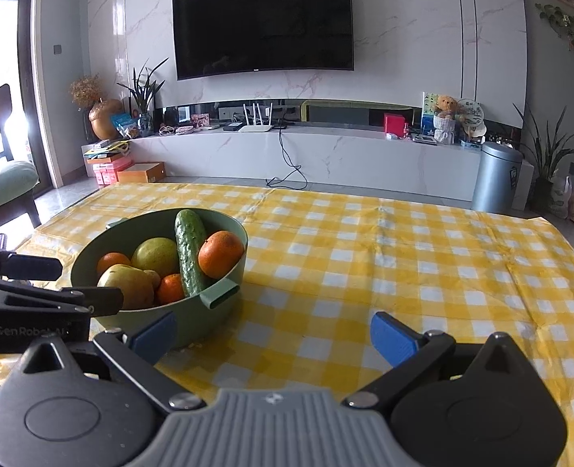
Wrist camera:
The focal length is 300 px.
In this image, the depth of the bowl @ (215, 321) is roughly 26.9 centimetres.
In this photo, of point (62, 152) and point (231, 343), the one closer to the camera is point (231, 343).
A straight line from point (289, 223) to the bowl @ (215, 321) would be 26.7 centimetres long.
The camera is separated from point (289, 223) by 50.7 centimetres.
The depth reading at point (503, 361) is 6.6 centimetres.
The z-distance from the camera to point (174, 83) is 197.3 centimetres.
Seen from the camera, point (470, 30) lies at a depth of 129.9 centimetres.
